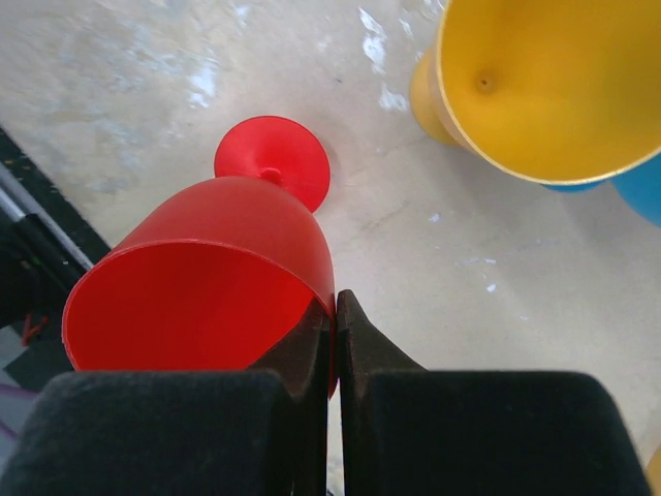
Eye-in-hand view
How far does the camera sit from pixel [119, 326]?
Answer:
About 13.9 centimetres
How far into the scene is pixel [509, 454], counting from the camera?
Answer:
About 3.0 centimetres
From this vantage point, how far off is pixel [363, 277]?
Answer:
About 32.0 centimetres
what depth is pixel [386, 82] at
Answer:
About 27.6 centimetres
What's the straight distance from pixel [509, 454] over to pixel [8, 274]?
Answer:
About 37.9 centimetres
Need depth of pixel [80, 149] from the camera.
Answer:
About 30.9 centimetres
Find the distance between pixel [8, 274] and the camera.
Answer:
About 30.3 centimetres
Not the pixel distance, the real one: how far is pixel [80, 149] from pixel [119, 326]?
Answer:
About 23.5 centimetres
